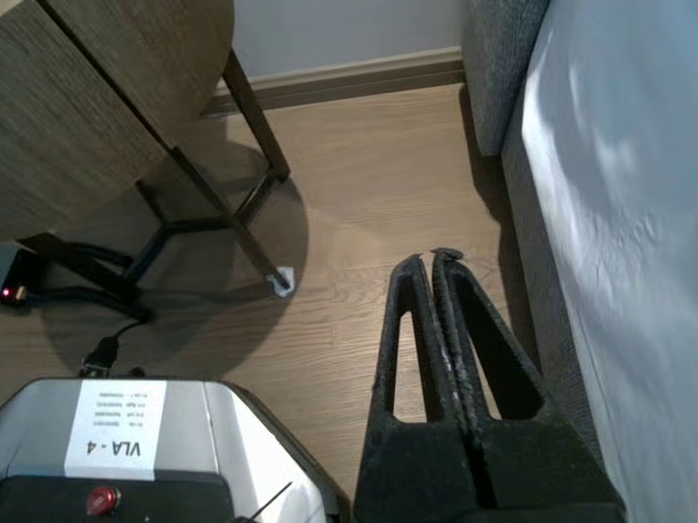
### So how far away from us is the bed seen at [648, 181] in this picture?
Somewhere near 0.267 m.

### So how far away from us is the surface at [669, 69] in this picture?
Somewhere near 0.229 m.

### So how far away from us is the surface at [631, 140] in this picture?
Somewhere near 0.277 m.

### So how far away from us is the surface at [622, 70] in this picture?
Somewhere near 0.273 m.

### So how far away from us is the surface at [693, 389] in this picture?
Somewhere near 0.255 m.

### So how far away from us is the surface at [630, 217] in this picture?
Somewhere near 0.290 m.

